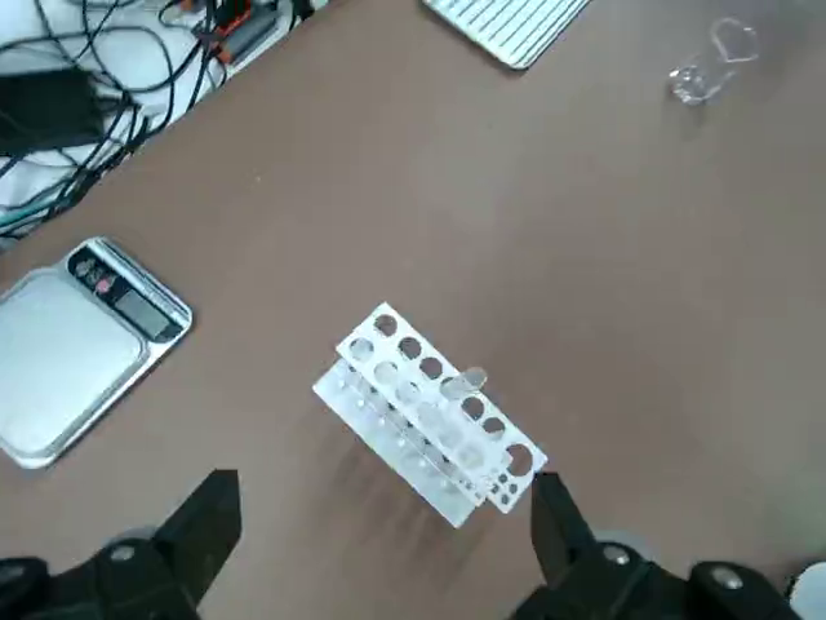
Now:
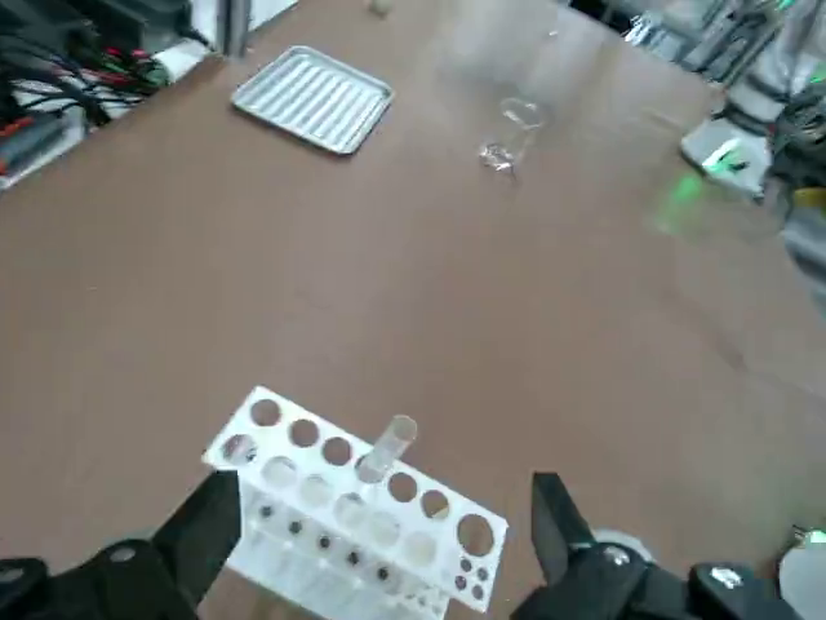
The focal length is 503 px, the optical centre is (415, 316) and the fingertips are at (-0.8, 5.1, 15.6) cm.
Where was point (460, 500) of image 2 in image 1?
[514, 431]
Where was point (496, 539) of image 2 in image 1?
[532, 468]
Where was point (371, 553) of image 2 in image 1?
[436, 446]
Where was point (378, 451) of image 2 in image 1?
[461, 379]
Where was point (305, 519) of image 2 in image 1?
[397, 408]
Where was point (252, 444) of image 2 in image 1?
[371, 347]
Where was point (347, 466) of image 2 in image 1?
[435, 382]
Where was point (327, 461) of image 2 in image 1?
[422, 373]
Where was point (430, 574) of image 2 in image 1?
[474, 475]
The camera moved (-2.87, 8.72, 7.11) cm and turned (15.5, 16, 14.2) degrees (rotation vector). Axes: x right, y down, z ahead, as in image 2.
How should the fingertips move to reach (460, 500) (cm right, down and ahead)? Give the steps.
Same point in image 1: (514, 431)
Lens distortion: small
With the camera's turn undone = (514, 431) rotated by (-15.5, -16, -14.2) degrees = (420, 569)
Shift in y = 569 - 500 = 69 px
Pixels from centre = 569 - 316 = 253 px
Depth = (focal length · move down - pixels from centre · move ahead) / shift = (503 · 8.72 - 253 · 7.11) / 69 = (4386.16 - 1798.83) / 69 = 2587.33 / 69 = 37.5 cm
Right of the camera = (x - centre x) · depth / focal length = (460 - 415) · 37.5 / 503 = 3.4 cm
Down from the camera = (y - centre y) · depth / focal length = (500 - 316) · 37.5 / 503 = 13.7 cm
From the fingertips = (right, down, depth) - fingertips = (3.4, 13.7, 37.5) - (-0.8, 5.1, 15.6) = (4.2, 8.6, 21.9) cm
Would the fingertips close on that exact spot? no
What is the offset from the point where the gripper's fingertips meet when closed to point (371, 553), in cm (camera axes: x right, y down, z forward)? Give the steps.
Same point in image 1: (436, 446)
Lens distortion: small
With the camera's turn undone = (436, 446) rotated by (-15.5, -16, -14.2) degrees = (343, 618)
Shift in y = 618 - 553 = 65 px
Pixels from centre = 618 - 316 = 302 px
Depth = (focal length · move down - pixels from centre · move ahead) / shift = (503 · 8.72 - 302 · 7.11) / 65 = (4386.16 - 2147.22) / 65 = 2238.94 / 65 = 34.4 cm
Right of the camera ≈ -3.1 cm
Down from the camera ≈ 16.4 cm
From the fingertips = (right, down, depth) - fingertips = (-3.1, 16.4, 34.4) - (-0.8, 5.1, 15.6) = (-2.3, 11.3, 18.8) cm
Would the fingertips close on that exact spot? no
